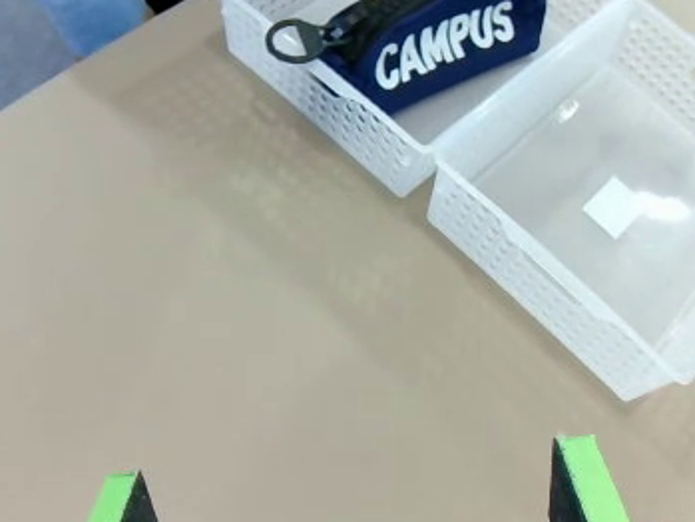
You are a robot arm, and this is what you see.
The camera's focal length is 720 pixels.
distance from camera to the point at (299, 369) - 44.8 centimeters
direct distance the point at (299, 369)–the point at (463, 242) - 14.4 centimeters
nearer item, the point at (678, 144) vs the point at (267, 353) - the point at (267, 353)
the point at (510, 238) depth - 44.1 centimeters
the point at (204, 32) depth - 57.0 centimeters
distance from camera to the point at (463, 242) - 49.5 centimeters
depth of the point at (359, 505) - 41.4 centimeters
